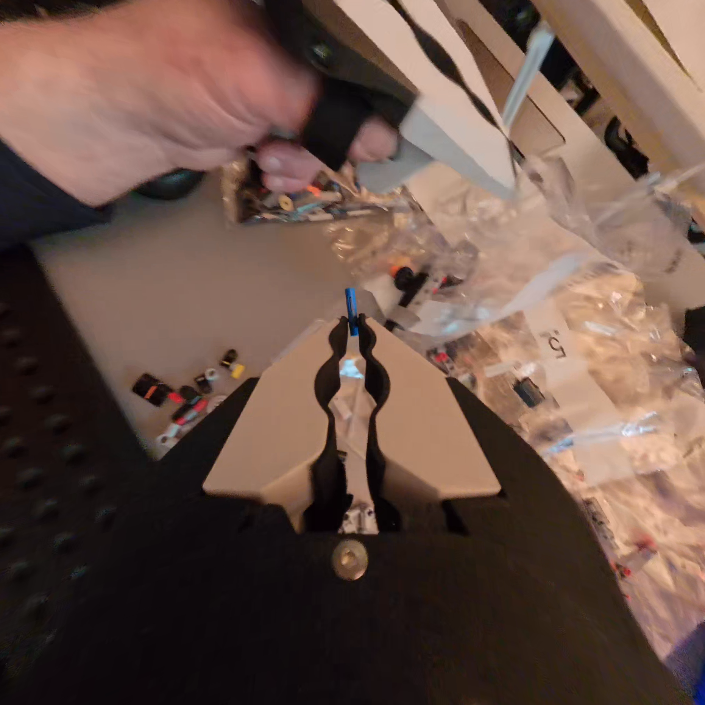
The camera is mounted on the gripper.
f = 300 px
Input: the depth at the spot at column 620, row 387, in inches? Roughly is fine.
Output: about 11 inches
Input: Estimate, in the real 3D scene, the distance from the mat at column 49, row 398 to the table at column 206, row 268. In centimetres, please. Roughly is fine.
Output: about 14 centimetres
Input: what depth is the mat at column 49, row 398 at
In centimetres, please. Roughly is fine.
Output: about 19 centimetres
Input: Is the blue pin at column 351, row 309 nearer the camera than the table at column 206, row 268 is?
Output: yes
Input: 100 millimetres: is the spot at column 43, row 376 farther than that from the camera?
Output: yes
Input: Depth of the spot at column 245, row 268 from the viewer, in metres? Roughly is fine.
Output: about 0.27 metres
